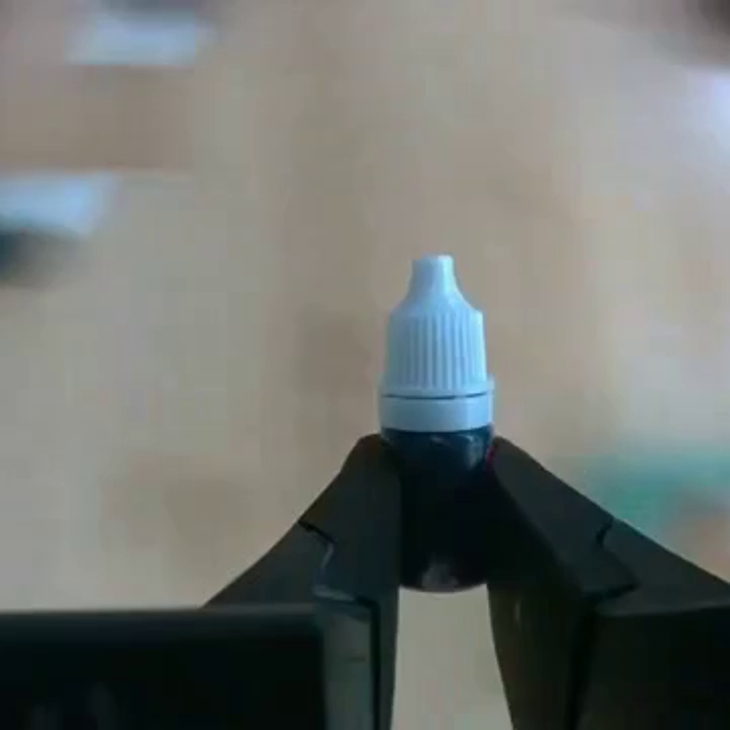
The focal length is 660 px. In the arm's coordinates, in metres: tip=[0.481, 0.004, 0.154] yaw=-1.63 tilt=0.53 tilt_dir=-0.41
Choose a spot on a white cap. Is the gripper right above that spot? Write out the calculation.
White cap: at (434, 366)
Spot straight below the gripper: (448, 474)
Error right in the image: about -0.007 m
Error up in the image: about 0.017 m
Image right, in the arm's axes = (cos(yaw), sin(yaw)) = (cos(-1.63), sin(-1.63)) = (-0.059, -0.998)
Image up, in the arm's axes = (-sin(yaw), cos(yaw)) = (0.998, -0.059)
Move = error right * image right + error up * image up = -0.007 * (-0.059, -0.998) + 0.017 * (0.998, -0.059) = (0.017, 0.006) m
New position = tip + move = (0.481, 0.004) + (0.017, 0.006) = (0.498, 0.010) m
Distance to move = sqrt(0.017^2 + 0.006^2) = 0.018 m
Lined up (within 0.02 m)? 0.018 < 0.02, so yes
